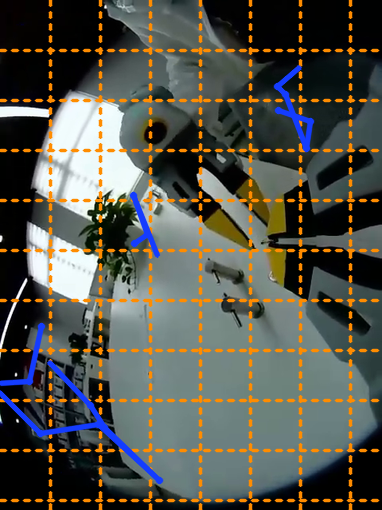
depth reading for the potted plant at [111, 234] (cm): 77.5
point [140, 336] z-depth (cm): 49.5
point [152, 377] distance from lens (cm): 34.0
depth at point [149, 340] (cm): 43.8
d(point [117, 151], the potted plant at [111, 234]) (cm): 185.7
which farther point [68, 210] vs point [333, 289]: point [68, 210]
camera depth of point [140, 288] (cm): 66.6
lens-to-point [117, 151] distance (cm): 194.8
